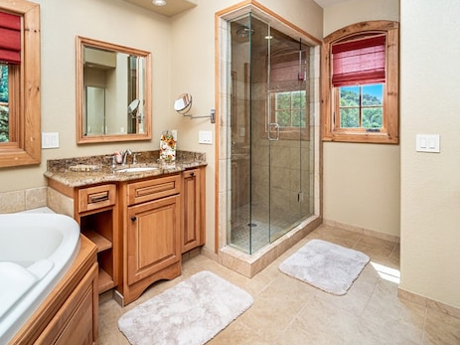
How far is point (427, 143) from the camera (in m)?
1.757
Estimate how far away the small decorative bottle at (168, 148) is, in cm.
257.4
